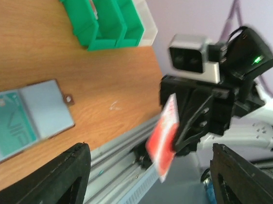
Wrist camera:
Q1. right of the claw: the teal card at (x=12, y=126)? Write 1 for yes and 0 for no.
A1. 0

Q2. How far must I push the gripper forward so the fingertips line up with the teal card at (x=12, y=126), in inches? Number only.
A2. 6.1

